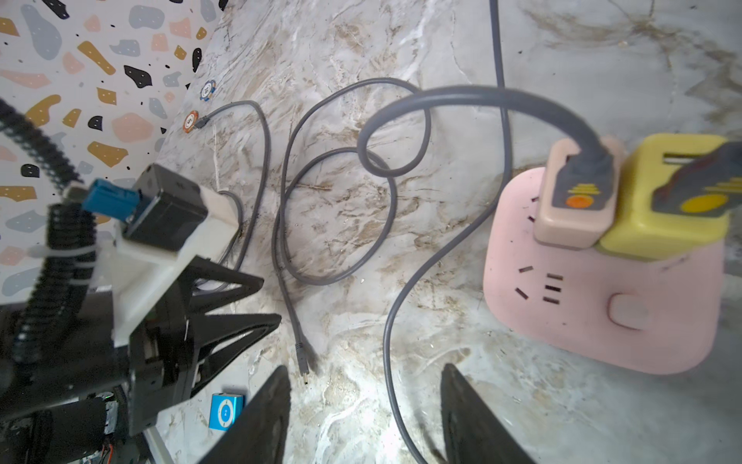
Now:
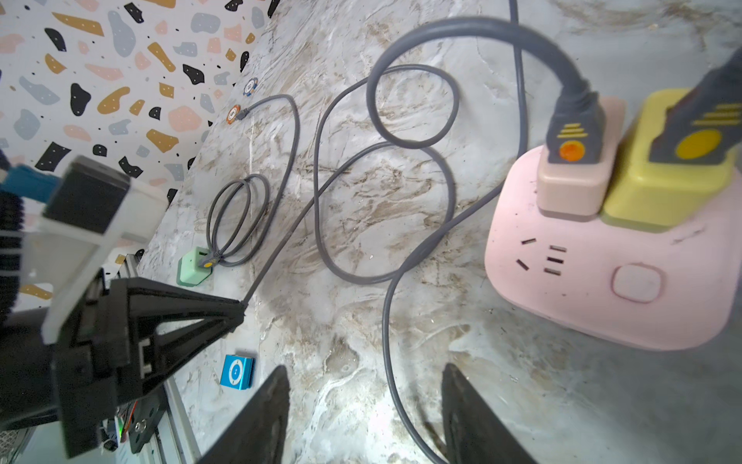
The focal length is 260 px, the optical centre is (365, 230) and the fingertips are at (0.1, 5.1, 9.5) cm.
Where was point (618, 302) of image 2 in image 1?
[615, 329]
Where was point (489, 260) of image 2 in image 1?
[488, 289]
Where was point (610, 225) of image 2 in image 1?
[603, 254]
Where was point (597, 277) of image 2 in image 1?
[593, 305]
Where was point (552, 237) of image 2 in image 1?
[548, 265]
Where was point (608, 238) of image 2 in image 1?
[601, 267]
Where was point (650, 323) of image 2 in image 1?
[644, 349]
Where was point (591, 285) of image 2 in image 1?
[588, 312]
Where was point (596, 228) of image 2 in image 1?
[589, 257]
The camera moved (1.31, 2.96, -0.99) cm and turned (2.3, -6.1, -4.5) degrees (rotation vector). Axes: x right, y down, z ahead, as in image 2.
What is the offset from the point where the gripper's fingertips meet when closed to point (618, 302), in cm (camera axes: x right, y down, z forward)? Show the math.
Match in image 1: (615, 329)
Lens distortion: small
Without the rotation = (615, 329) rotated by (-2.3, 6.1, 4.5) degrees = (670, 377)
Disparity in y = 377 − 302 = 75 px
Pixels from centre = 377 − 230 = 147 px
Depth = (focal length × move down − pixels from centre × move ahead) ÷ disparity = (260 × 2.96 − 147 × (-0.99)) ÷ 75 = (769.6 − (-145.53)) ÷ 75 = 915.13 ÷ 75 = 12.2 cm
Right of the camera ≈ 11.9 cm
Down from the camera ≈ 3.2 cm
From the fingertips = (right, down, depth) − fingertips = (11.9, 3.2, 12.2) − (0.1, 5.1, 9.5) = (11.8, -1.9, 2.7) cm
Between the fingers? no
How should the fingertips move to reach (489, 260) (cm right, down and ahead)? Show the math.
Match in image 1: (488, 289)
Lens distortion: small
Without the rotation = (488, 289) rotated by (-2.3, 6.1, 4.5) degrees = (519, 315)
Disparity in y = 315 − 260 = 55 px
Pixels from centre = 315 − 230 = 85 px
Depth = (focal length × move down − pixels from centre × move ahead) ÷ disparity = (260 × 2.96 − 85 × (-0.99)) ÷ 55 = (769.6 − (-84.15)) ÷ 55 = 853.75 ÷ 55 = 15.5 cm
Right of the camera = (x − centre x) × depth ÷ focal length = (489 − 365) × 15.5 ÷ 260 = 7.4 cm
Down from the camera = (y − centre y) × depth ÷ focal length = (260 − 230) × 15.5 ÷ 260 = 1.8 cm
From the fingertips = (right, down, depth) − fingertips = (7.4, 1.8, 15.5) − (0.1, 5.1, 9.5) = (7.3, -3.3, 6.0) cm
Between the fingers? no
